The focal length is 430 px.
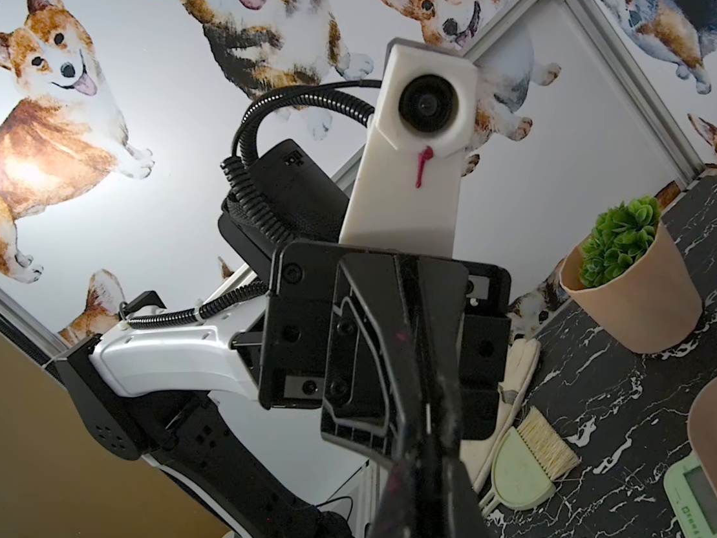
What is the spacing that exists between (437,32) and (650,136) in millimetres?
423

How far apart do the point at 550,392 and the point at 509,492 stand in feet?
0.46

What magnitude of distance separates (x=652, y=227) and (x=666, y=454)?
22.0 centimetres

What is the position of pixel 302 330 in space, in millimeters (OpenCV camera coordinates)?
(-19, 21, 170)

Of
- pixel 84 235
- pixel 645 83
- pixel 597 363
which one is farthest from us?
pixel 84 235

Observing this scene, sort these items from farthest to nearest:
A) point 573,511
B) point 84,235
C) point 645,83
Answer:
point 84,235 > point 645,83 > point 573,511

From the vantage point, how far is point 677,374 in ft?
1.43

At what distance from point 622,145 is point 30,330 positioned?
1075mm

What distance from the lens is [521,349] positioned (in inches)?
27.36

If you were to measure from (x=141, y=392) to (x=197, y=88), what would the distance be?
49.9cm

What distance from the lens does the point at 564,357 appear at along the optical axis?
61.6cm

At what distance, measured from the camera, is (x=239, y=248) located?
26.0 cm

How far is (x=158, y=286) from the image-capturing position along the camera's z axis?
2.741ft

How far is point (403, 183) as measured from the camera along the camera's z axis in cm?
16.6

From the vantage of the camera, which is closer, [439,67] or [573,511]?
[439,67]

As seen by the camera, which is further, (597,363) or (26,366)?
(26,366)

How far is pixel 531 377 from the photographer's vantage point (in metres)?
0.64

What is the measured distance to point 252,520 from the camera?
1.632ft

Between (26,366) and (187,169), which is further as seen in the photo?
(26,366)

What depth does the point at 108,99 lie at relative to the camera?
0.77 meters

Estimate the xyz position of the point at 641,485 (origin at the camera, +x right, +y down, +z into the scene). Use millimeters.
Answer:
(276, 197, 396)

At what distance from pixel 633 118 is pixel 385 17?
1.545 ft

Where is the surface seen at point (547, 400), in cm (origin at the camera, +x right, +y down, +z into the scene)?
(26.6, 17.1, 58.4)
